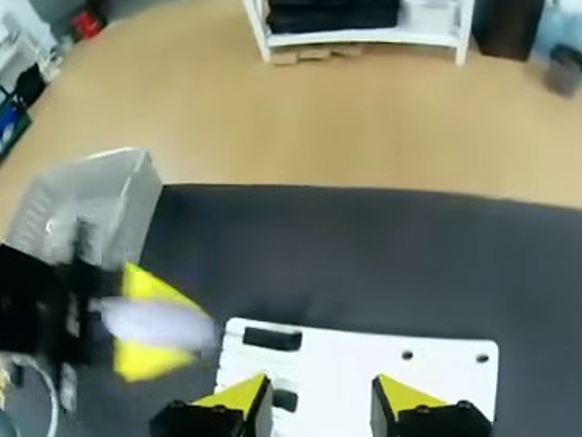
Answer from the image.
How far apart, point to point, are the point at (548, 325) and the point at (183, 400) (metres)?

Approx. 0.432 meters

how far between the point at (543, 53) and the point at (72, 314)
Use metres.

Approx. 2.404 meters

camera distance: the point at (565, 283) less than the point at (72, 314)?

No

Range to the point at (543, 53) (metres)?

Approx. 1.441 meters

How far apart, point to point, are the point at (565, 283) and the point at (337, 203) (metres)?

Approx. 0.305 meters

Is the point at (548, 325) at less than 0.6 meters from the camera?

Yes

